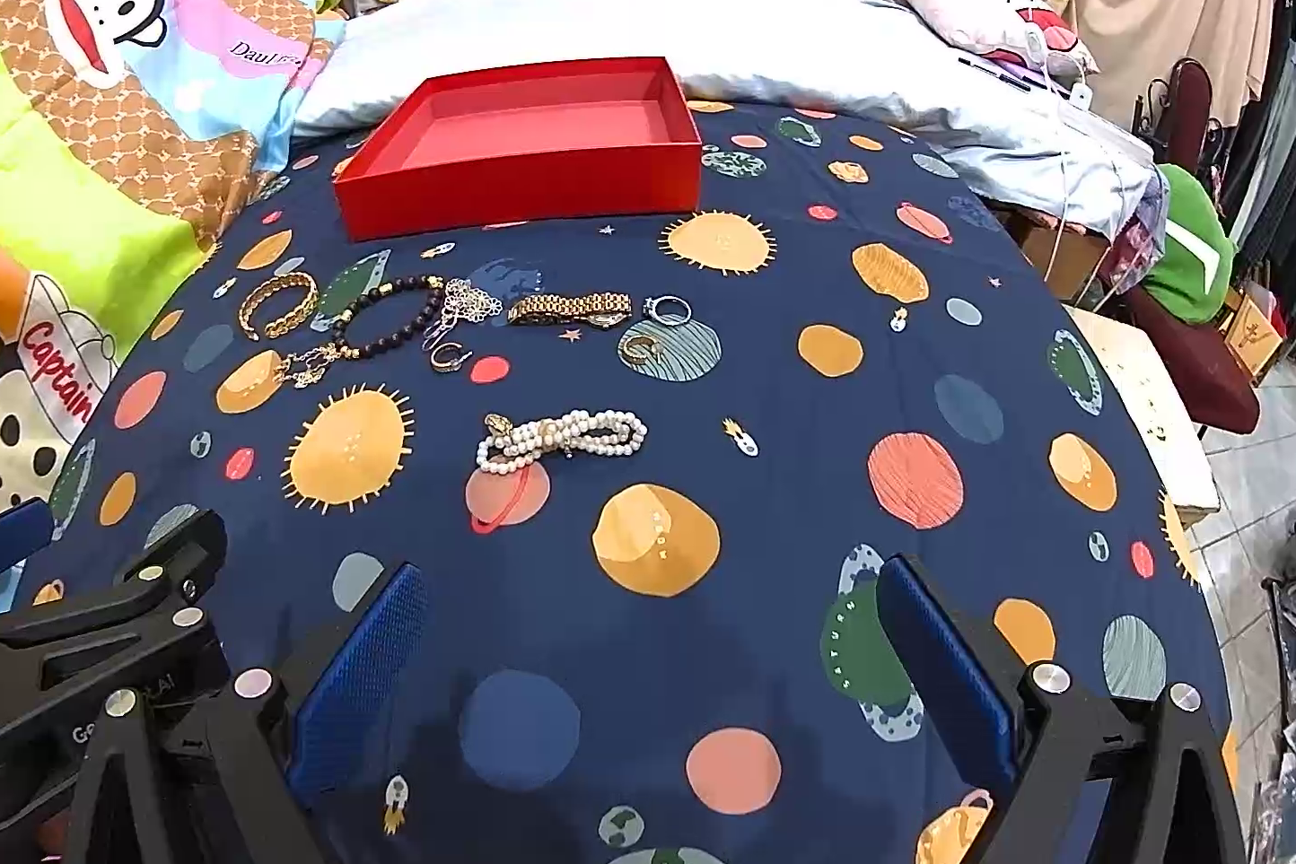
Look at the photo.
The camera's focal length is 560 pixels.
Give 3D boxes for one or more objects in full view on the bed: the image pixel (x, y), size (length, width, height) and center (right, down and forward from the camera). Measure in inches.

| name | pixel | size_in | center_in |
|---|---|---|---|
| white pearl bracelet | [508, 449] | [2.7, 0.7, 0.6] | [-1.4, 0.1, 8.8] |

